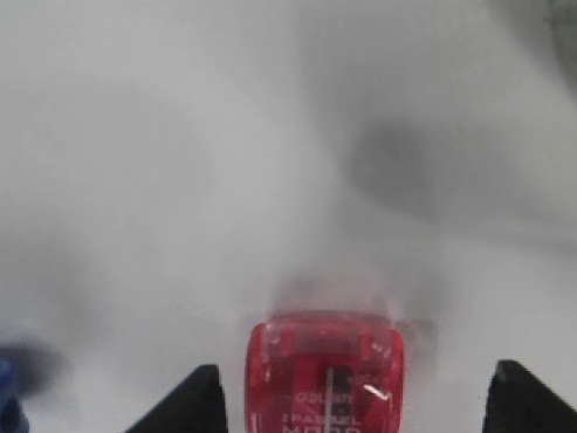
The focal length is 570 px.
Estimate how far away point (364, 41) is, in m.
0.125
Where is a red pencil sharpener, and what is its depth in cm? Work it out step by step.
Pixel: (323, 369)
Opposite edges: (246, 402), (400, 402)
Size in pixels = 400 - 246 = 154 px
True size: about 3.5 cm
Depth = focal length * true size / size in pixels = 570 * 3.5 / 154 = 13.0 cm
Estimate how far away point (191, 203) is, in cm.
13.5
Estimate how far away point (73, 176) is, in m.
0.132
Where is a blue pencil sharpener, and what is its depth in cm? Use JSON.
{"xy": [2, 420], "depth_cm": 12.9}
